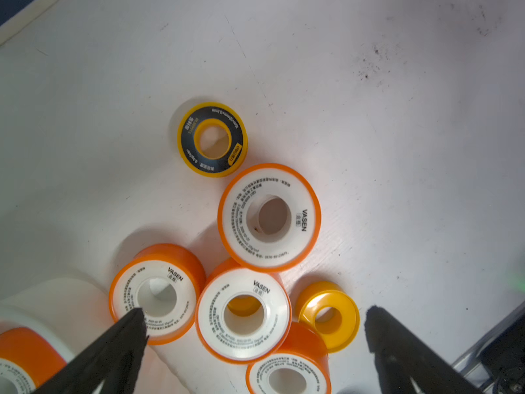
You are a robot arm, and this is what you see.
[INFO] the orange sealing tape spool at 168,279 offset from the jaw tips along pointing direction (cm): 7
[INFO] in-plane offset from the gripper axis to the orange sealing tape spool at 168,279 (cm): left by 8 and down by 5
